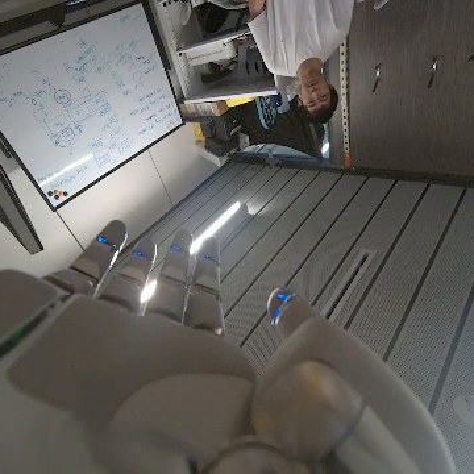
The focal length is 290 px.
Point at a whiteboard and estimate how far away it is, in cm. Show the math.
Pixel: (73, 98)
Edges: (4, 141), (168, 78)
Size in the image = sqrt((168 - 4)^2 + (141 - 78)^2) = 176 px
Real size ≈ 109.8 cm
Distance from the camera = focal length * real size / size in the image = 290 * 109.8 / 176 = 180.9 cm
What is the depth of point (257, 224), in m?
2.15
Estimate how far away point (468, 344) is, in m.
1.19
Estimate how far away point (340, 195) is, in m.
2.10
